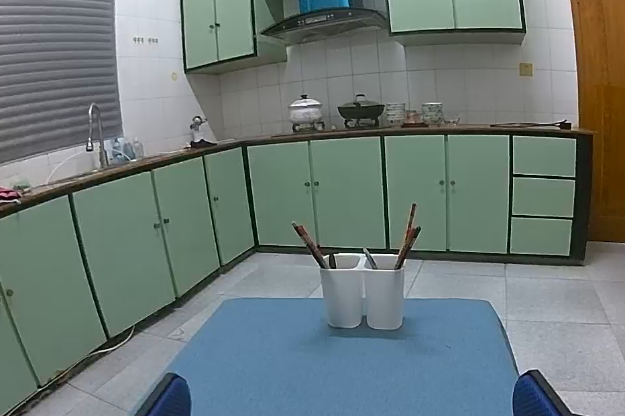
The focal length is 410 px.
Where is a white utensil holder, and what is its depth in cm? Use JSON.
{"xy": [383, 284], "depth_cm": 72.1}
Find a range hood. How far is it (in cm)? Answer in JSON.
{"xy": [319, 24], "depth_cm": 228.2}
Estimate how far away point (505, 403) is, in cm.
53.0
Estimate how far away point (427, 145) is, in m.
2.263
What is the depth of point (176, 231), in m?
2.057
